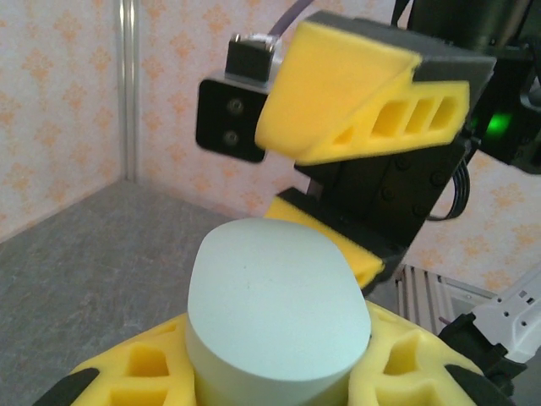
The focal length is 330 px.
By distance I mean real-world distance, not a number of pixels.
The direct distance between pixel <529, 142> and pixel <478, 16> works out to 3 in.
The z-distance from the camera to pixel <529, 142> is 8 in.
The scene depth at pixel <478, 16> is 6 in.
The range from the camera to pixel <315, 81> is 3 in.
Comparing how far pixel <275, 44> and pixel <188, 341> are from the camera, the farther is pixel <275, 44>.
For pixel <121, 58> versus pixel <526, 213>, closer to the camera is pixel <526, 213>.
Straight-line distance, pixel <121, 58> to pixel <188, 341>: 32 in.
